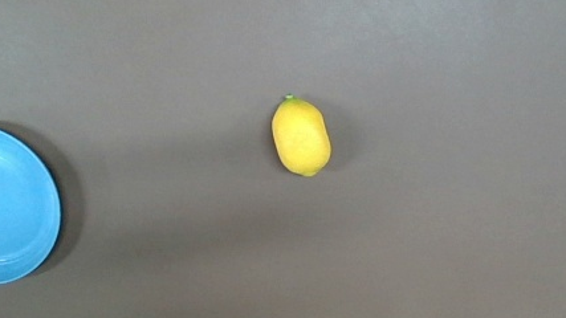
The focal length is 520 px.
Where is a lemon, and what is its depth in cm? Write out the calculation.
Location: (300, 131)
Endpoints: (289, 96), (311, 175)
Span in pixels = sqrt((311 - 289)**2 + (175 - 96)**2) = 82 px
Real span ~ 9.1 cm
Distance from the camera = focal length * real span / span in pixels = 520 * 9.1 / 82 = 57.7 cm
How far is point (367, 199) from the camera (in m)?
0.624
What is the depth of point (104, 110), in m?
0.601
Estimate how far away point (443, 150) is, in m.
0.611
